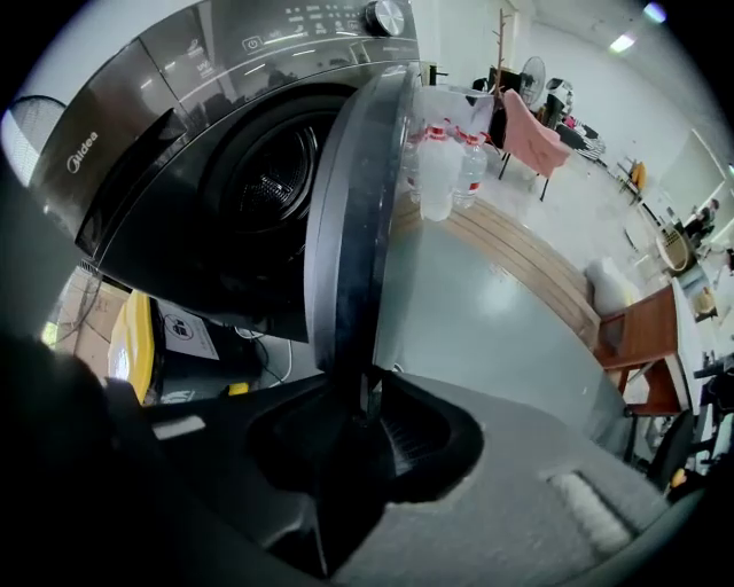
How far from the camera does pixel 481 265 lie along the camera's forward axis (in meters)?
0.747

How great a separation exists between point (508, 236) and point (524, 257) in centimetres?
17.5

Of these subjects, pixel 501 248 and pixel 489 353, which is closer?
pixel 489 353

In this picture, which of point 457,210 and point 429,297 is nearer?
point 429,297

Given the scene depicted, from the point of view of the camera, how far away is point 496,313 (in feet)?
2.096

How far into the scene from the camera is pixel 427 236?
0.844 metres

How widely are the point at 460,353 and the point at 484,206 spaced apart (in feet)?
3.629

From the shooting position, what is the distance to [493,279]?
70.9 cm

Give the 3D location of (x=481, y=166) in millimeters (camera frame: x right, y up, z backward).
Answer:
(689, 751, -813)

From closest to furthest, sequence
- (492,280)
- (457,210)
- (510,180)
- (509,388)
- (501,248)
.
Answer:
1. (509,388)
2. (492,280)
3. (501,248)
4. (457,210)
5. (510,180)

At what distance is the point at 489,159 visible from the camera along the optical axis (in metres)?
1.519

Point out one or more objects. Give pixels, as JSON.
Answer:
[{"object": "washing machine door", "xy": [353, 195]}]

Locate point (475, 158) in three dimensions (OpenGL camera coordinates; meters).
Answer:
(0.621, 0.760, -0.765)

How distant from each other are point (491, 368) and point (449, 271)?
1.475ft

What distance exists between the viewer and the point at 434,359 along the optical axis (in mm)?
600

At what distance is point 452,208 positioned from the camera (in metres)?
1.017

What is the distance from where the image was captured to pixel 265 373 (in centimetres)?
65.6

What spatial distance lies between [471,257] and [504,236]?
40.1 centimetres
